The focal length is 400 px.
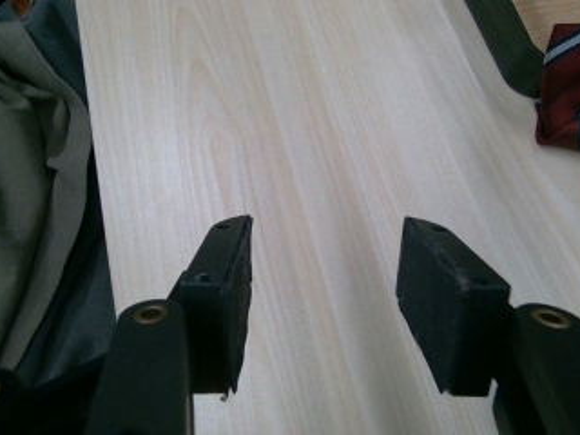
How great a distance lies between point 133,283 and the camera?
0.202 m

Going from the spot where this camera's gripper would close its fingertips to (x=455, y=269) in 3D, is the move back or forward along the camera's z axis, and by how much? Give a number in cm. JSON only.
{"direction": "back", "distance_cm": 3.8}

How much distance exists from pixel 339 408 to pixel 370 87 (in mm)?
165

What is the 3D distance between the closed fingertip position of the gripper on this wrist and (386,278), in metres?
0.091

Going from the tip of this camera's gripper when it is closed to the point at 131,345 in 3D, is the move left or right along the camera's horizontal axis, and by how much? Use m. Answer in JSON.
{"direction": "left", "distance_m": 0.033}

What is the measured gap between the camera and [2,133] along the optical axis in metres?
0.273

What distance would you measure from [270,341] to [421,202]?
10.2 cm

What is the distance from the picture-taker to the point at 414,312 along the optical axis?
92 mm

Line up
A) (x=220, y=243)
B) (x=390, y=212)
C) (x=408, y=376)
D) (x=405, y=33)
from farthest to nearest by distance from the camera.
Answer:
(x=405, y=33) → (x=390, y=212) → (x=408, y=376) → (x=220, y=243)

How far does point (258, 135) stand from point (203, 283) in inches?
6.16

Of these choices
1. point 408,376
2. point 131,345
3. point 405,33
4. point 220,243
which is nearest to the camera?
point 131,345

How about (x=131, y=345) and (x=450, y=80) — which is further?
(x=450, y=80)

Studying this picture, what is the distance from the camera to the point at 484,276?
71 millimetres

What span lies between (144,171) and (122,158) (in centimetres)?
1.6

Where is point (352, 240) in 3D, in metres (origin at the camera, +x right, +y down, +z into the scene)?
(0.031, 0.011, 0.198)

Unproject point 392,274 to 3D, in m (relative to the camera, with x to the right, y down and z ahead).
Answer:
(0.050, 0.028, 0.192)

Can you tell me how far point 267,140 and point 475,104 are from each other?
0.373ft

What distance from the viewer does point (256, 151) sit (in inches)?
8.48

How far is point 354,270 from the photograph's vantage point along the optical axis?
19.4 centimetres

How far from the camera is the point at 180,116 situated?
225mm

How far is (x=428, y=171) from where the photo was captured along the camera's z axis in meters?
0.204

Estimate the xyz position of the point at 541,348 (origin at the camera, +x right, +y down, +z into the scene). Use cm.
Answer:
(3.8, 2.0, 6.0)

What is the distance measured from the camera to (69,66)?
0.311 metres

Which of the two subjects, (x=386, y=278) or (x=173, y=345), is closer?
(x=173, y=345)

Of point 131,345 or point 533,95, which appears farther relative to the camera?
point 533,95

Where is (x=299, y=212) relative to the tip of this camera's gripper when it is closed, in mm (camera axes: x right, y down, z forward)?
(-3, -9, 92)
